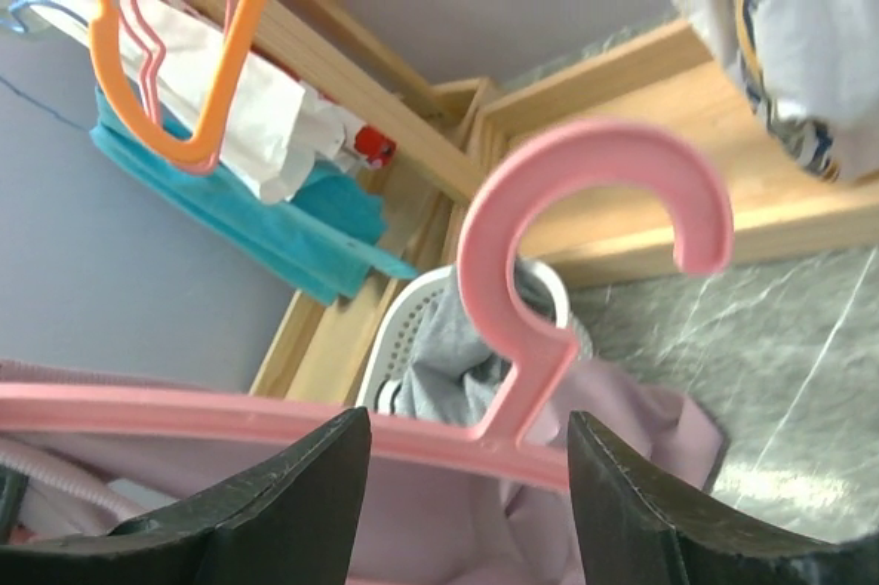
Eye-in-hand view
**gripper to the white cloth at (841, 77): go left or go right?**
The answer is right.

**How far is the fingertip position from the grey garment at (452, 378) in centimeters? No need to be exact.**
Around 34 centimeters to the grey garment at (452, 378).

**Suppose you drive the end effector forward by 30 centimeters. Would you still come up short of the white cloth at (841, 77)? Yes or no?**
no

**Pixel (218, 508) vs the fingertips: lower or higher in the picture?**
Pixel (218, 508) is lower in the picture.

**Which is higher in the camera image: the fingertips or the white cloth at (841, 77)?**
The white cloth at (841, 77) is higher in the camera image.

